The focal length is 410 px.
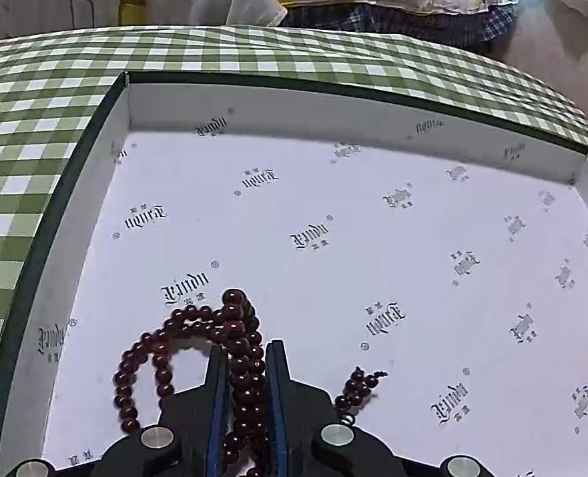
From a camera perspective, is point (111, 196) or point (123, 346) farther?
point (111, 196)

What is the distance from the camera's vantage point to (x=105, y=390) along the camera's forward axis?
0.384ft

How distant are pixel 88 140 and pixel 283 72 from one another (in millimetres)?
182

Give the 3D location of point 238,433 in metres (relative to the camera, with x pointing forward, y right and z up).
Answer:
(0.111, -0.015, -0.058)

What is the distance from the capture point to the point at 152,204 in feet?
0.582

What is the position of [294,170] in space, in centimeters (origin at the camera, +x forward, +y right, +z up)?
(21.1, 0.0, 3.5)

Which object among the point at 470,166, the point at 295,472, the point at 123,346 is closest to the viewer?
the point at 295,472

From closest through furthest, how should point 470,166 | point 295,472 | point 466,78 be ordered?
point 295,472 < point 470,166 < point 466,78

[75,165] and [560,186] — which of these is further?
[560,186]

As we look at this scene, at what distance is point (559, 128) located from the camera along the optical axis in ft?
1.126

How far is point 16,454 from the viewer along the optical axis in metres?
0.081

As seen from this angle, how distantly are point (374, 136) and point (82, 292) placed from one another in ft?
0.591

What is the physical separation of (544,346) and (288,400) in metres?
0.142

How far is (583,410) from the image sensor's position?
0.142 m

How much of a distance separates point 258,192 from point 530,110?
0.314m

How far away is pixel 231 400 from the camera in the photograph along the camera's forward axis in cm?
11.0

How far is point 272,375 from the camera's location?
9.8 centimetres

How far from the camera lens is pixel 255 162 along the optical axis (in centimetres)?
21.0

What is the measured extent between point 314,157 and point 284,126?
0.084ft

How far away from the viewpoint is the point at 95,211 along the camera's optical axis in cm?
16.2

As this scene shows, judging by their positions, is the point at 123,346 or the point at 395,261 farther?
the point at 395,261

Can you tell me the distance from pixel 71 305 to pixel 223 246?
0.066 m

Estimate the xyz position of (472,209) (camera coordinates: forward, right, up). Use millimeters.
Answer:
(220, 103, 17)
